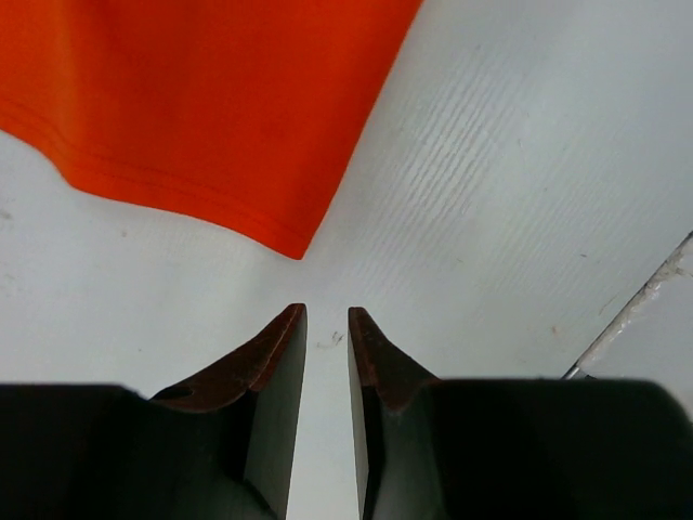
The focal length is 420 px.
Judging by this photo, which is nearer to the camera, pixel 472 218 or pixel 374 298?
pixel 472 218

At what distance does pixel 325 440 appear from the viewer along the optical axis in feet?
0.928

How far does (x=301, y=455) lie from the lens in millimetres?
289

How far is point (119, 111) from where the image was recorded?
196 millimetres

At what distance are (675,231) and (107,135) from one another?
11.40 inches

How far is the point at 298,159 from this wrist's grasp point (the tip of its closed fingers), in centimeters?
8.9

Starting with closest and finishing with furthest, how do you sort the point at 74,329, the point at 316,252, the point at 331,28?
the point at 331,28
the point at 316,252
the point at 74,329

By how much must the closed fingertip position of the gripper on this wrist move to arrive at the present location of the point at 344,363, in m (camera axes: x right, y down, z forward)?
(0.007, 0.042, 0.107)

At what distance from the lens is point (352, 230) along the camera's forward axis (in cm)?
22.2

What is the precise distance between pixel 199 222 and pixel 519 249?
16.9 centimetres

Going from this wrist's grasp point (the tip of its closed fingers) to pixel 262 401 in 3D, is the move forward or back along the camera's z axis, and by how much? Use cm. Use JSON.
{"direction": "back", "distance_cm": 6.4}

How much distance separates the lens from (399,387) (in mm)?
77

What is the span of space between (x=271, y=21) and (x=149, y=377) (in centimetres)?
21.4

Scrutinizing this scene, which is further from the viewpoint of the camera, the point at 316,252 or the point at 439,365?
the point at 439,365

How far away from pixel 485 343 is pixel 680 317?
0.362ft

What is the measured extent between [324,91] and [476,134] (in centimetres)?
7.5

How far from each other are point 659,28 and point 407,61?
0.357 feet

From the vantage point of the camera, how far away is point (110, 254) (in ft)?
0.754

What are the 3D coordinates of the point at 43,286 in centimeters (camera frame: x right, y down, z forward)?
(-17.0, 1.1, 23.9)

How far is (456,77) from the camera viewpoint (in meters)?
0.190

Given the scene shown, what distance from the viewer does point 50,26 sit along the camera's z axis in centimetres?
18.3

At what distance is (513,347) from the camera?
24.9cm

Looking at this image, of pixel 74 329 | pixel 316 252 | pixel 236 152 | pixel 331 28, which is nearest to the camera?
pixel 331 28

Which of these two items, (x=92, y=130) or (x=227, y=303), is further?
(x=227, y=303)

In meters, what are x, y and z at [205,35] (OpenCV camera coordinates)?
(-0.059, -0.101, 0.182)

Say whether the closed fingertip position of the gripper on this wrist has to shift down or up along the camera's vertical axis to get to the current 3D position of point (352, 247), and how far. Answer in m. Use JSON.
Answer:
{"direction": "up", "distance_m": 0.027}

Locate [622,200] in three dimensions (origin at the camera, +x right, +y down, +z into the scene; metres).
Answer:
(0.142, -0.033, 0.212)
